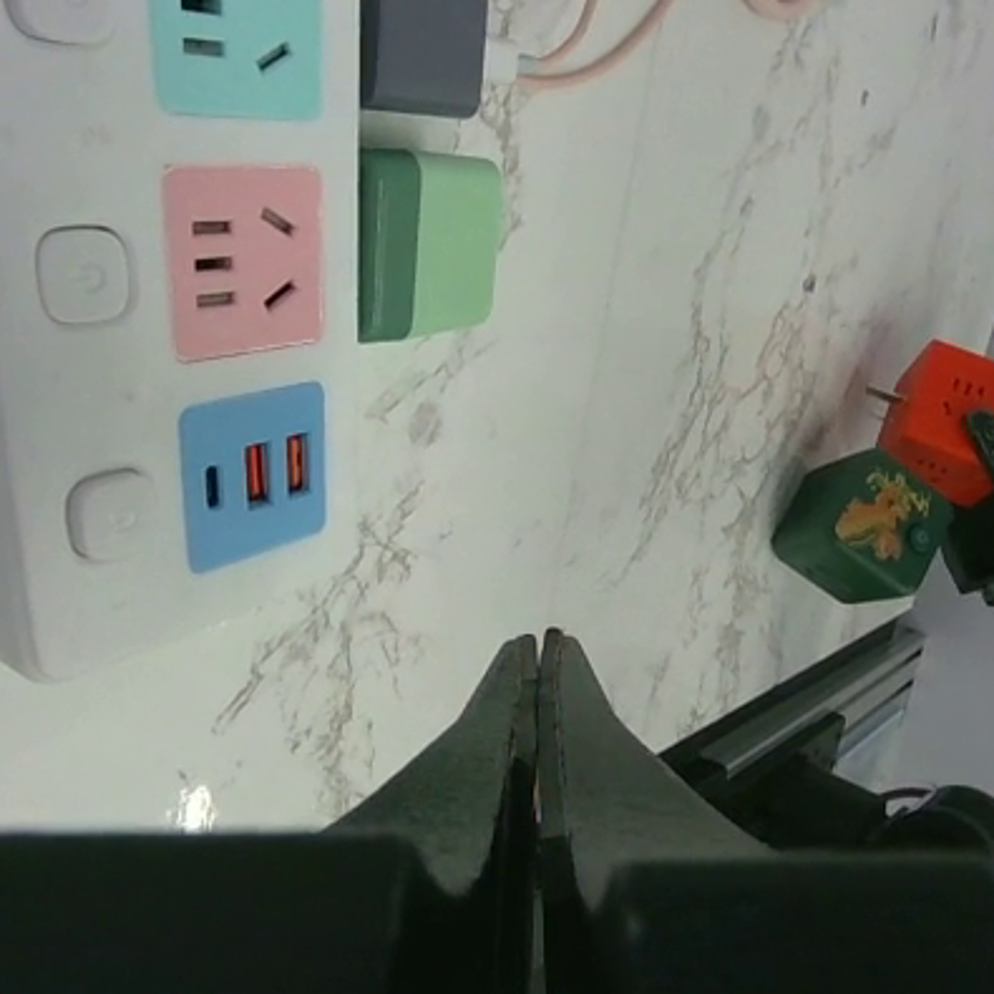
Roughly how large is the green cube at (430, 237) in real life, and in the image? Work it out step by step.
Real size ≈ 3.9 cm
Edges: (428, 332), (432, 153)
Size in pixels = √((432 − 428)² + (332 − 153)²) = 179 px
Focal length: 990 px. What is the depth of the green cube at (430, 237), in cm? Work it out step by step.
Distance from the camera = focal length × real size / size in pixels = 990 × 3.9 / 179 = 21.6 cm
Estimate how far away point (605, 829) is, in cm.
7.6
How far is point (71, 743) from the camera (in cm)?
21.7
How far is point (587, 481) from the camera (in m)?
0.35
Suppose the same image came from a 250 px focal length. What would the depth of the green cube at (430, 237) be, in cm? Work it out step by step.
Distance from the camera = focal length × real size / size in pixels = 250 × 3.9 / 179 = 5.4 cm
